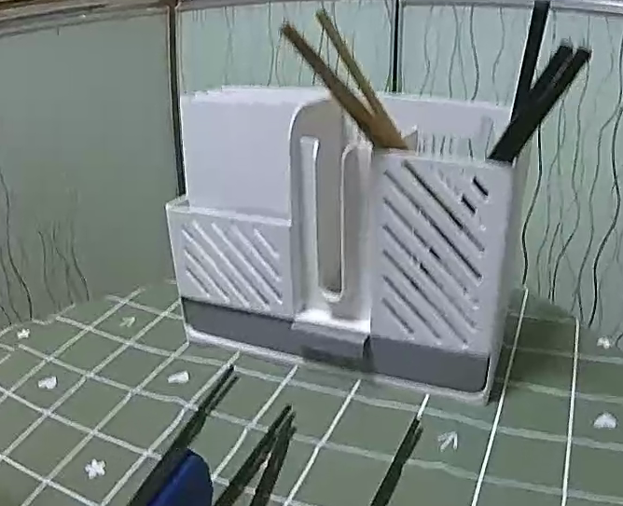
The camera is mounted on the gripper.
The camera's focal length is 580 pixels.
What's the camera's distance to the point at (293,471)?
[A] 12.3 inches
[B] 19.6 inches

A

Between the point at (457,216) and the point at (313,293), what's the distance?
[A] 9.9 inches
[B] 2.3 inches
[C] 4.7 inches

C

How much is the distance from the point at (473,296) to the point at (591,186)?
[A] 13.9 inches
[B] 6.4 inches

A

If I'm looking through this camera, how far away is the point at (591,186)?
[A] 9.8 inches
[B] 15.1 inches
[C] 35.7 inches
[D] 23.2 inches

D

